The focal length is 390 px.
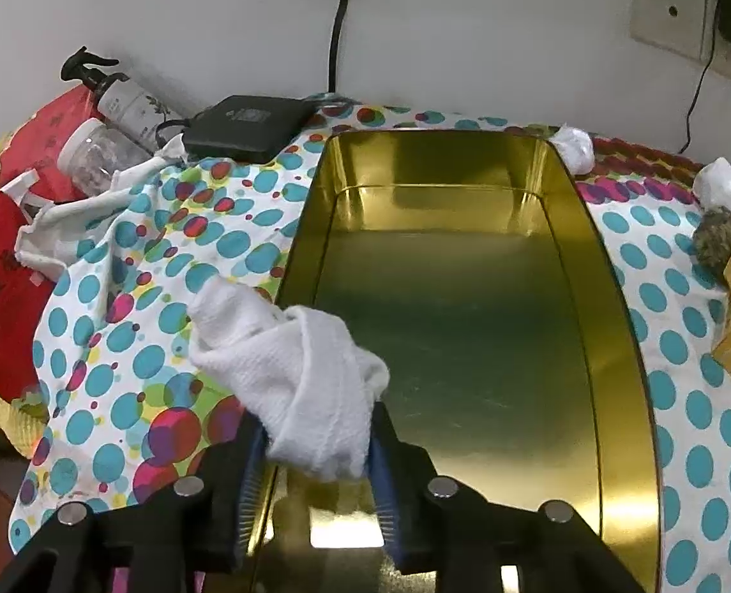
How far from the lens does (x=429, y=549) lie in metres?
0.064

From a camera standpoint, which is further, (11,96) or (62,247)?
(11,96)

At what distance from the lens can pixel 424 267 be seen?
9.29 inches

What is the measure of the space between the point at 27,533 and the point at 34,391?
0.192m

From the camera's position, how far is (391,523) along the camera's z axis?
73 millimetres

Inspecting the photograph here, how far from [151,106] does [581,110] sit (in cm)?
46.6

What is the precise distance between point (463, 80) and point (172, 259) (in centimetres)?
31.8

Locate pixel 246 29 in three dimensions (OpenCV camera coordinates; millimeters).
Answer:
(-114, -284, 328)

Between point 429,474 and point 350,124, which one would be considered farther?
point 350,124

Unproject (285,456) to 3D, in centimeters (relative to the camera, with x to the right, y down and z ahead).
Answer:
(-2.1, 4.4, 9.9)

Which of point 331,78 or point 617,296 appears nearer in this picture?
point 617,296

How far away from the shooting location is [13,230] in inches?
10.04

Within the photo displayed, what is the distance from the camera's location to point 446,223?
0.258m

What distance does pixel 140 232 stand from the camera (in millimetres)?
299

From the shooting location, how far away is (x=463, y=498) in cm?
7.4

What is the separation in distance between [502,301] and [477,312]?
18 millimetres

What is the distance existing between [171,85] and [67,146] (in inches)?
6.30

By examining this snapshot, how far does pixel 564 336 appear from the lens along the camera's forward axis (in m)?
0.198

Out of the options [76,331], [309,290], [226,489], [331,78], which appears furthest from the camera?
[331,78]

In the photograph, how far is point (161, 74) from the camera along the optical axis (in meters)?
0.374

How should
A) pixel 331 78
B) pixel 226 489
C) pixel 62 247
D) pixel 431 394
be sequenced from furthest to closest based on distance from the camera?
pixel 331 78, pixel 62 247, pixel 431 394, pixel 226 489

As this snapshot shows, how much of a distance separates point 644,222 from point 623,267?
66 mm

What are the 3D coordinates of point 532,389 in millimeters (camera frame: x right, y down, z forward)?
(85, 46, 182)
